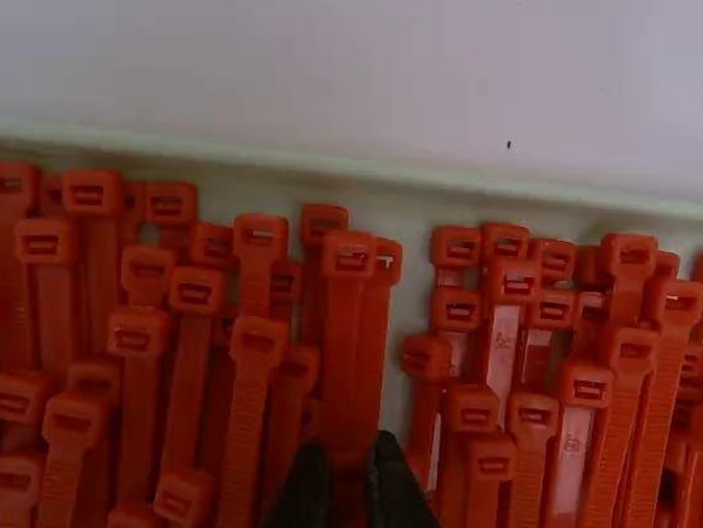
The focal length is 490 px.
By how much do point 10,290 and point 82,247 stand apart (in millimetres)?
15

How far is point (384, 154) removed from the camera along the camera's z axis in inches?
4.09

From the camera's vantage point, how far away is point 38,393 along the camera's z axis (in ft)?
0.28

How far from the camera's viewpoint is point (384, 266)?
0.317 feet

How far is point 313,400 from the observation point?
0.09 m

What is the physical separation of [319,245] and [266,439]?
3.9 cm

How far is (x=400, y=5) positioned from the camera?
0.344ft

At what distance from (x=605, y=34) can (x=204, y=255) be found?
0.10 metres

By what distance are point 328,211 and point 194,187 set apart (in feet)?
0.09

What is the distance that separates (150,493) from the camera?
0.298 ft

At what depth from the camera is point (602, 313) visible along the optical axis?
100 millimetres

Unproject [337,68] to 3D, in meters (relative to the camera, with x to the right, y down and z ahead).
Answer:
(-0.003, -0.041, 0.104)

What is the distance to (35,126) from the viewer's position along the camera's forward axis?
0.293 ft

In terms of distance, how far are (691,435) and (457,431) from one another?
0.05 metres

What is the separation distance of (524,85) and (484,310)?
0.163 feet

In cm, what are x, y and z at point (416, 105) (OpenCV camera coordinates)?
(1.4, -3.3, 10.5)

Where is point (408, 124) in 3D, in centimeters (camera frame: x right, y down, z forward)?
(1.2, -2.9, 10.5)

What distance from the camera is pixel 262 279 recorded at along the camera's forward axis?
9.3cm
